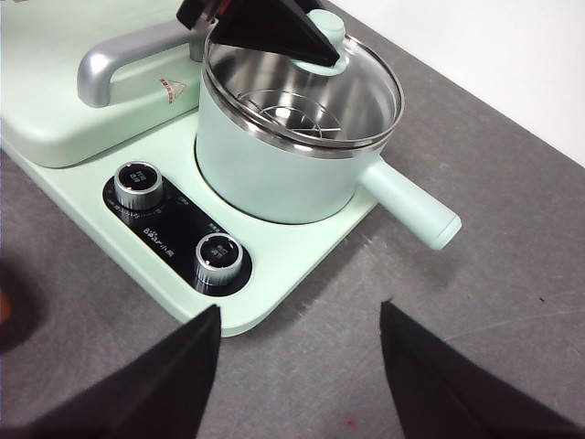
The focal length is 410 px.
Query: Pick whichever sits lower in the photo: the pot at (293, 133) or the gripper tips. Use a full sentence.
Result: In the photo, the gripper tips appear lower than the pot at (293, 133).
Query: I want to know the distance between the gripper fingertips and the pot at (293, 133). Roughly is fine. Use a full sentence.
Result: The gap between the jaw tips and the pot is about 17 centimeters.
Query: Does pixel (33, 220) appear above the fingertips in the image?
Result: Yes.
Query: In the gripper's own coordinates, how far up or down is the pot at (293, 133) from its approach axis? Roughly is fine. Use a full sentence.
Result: For the arm to point straight at the pot at (293, 133), its up/down shift in the tool frame is 3 centimeters up.
